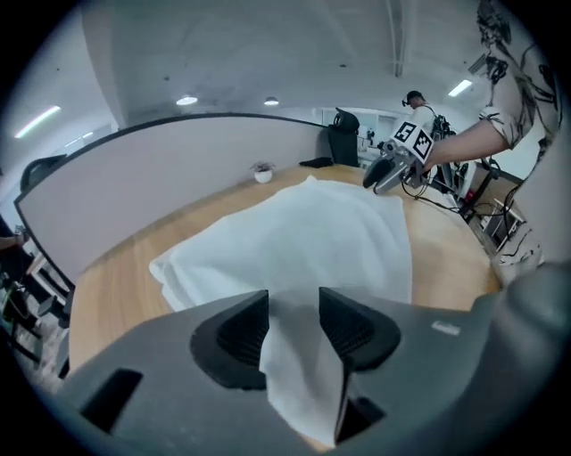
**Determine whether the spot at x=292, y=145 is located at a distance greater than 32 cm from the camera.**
yes

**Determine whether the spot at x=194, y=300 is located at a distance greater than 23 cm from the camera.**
no

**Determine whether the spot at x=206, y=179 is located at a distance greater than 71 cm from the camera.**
no

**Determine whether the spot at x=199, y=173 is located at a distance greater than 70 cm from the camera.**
no

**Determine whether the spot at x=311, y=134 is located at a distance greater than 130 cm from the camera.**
no

